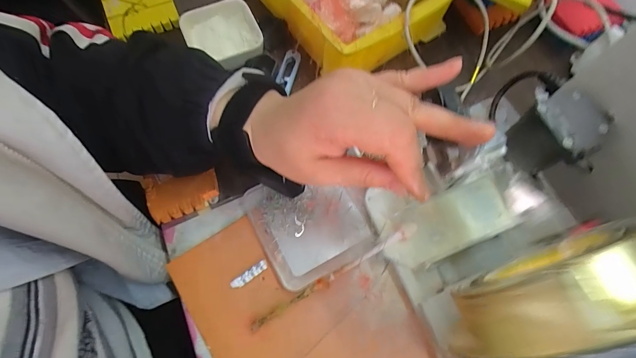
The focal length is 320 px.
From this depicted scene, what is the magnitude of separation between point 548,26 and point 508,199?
309 millimetres

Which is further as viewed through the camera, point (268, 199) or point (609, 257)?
point (268, 199)

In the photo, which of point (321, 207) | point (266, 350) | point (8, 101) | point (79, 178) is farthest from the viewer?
point (321, 207)

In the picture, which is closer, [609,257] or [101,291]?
[609,257]

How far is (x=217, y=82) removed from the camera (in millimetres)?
247

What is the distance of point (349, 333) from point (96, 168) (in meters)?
0.245

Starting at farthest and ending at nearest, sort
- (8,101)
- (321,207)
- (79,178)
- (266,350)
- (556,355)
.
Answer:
(321,207) → (266,350) → (79,178) → (8,101) → (556,355)

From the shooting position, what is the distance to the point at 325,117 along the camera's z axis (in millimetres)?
179

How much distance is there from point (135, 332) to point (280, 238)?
0.192 metres

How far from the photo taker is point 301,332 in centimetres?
27.5

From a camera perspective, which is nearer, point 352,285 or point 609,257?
point 609,257

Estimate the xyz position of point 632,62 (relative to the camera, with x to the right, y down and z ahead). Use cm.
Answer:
(21.0, -7.7, 21.3)

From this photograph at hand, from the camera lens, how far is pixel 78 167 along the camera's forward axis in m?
0.231

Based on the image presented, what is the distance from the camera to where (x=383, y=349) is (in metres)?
0.275

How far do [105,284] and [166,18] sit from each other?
0.311 m

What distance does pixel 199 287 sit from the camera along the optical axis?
28.9cm

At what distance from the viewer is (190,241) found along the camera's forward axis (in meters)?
0.307

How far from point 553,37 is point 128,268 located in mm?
533

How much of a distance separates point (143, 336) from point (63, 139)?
238 mm

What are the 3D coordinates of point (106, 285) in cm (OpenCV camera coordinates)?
(-21.7, 10.9, 32.8)

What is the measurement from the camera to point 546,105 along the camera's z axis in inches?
9.37

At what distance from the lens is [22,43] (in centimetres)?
23.4

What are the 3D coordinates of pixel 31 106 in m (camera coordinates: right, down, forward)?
(-0.184, -0.047, 0.205)
